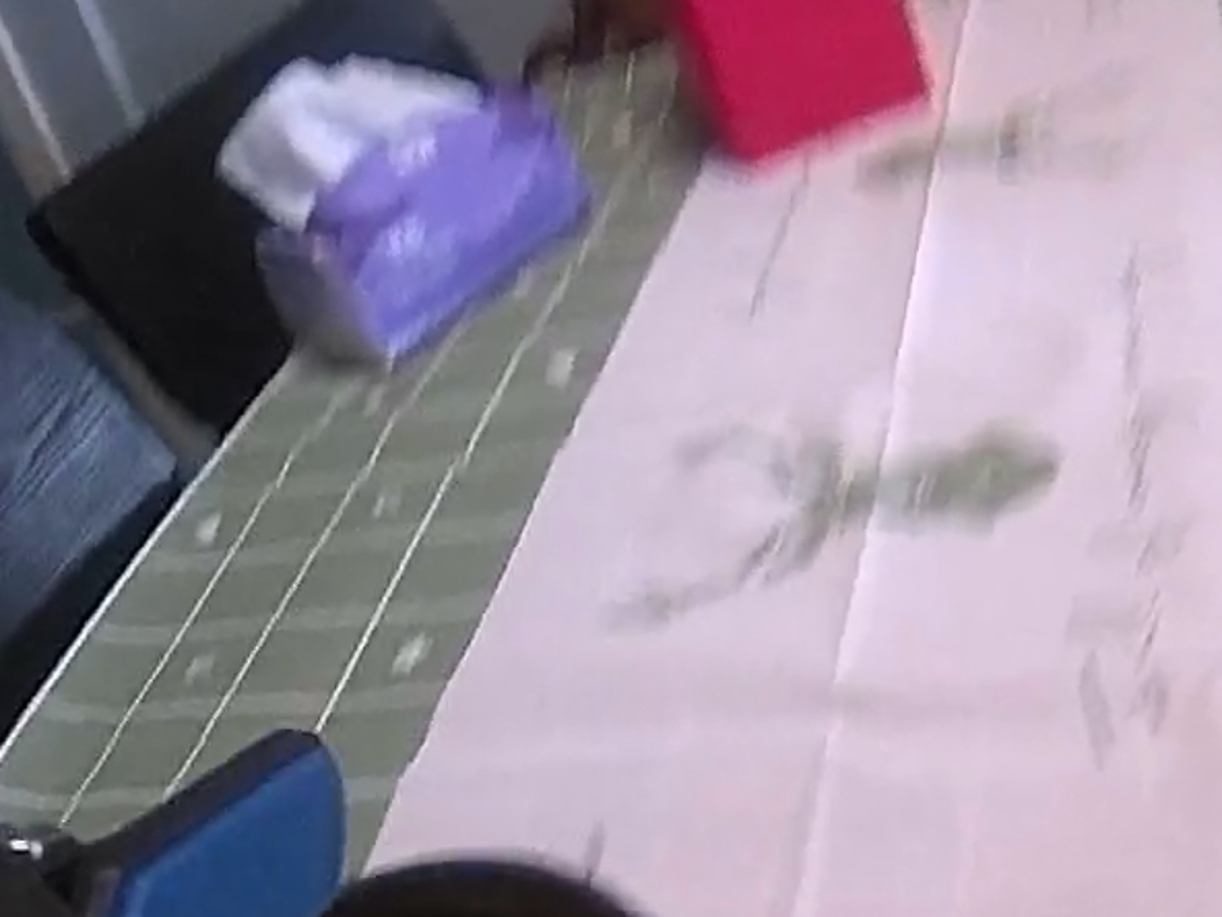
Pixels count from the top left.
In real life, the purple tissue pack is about 6.8 inches long.
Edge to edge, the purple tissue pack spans 3.7 inches.
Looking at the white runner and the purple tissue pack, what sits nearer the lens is the white runner.
